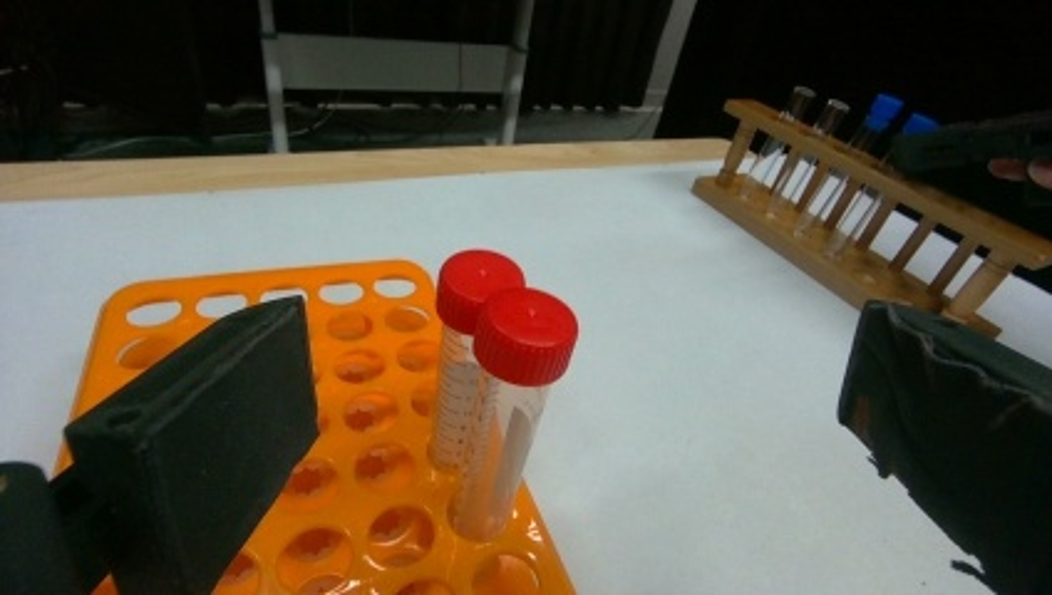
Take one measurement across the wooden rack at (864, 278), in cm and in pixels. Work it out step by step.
Physical span ≈ 21.4 cm
Edge pixels: (722, 164), (991, 291)
Span in pixels = √((991 - 722)² + (291 - 164)²) = 297 px
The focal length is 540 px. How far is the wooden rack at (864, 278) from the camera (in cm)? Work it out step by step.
Depth = focal length × physical span / span in pixels = 540 × 21.4 / 297 = 38.9 cm
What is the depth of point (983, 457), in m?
0.062
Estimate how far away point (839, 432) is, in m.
0.279
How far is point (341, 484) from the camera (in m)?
0.156
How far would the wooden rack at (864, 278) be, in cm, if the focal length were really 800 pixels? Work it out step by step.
Depth = focal length × physical span / span in pixels = 800 × 21.4 / 297 = 57.6 cm
